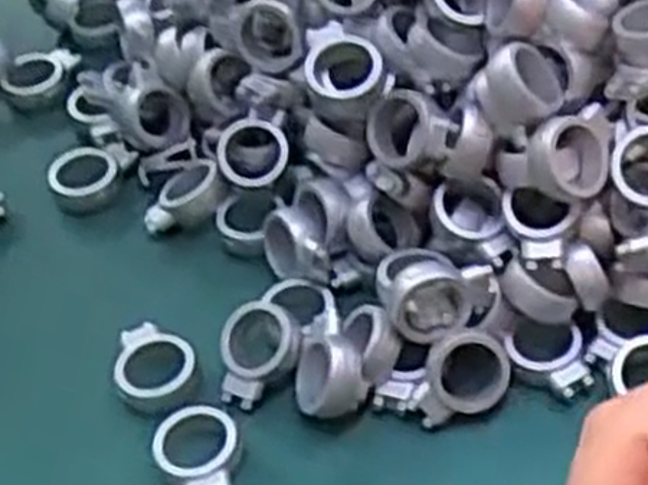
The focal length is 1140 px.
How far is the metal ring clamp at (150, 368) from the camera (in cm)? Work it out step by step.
Endpoints: (149, 322), (149, 414)
Real size ≈ 3.0 cm
Size in the image = 414 - 322 = 92 px
Distance from the camera = focal length · real size / size in the image = 1140 · 3.0 / 92 = 37.2 cm
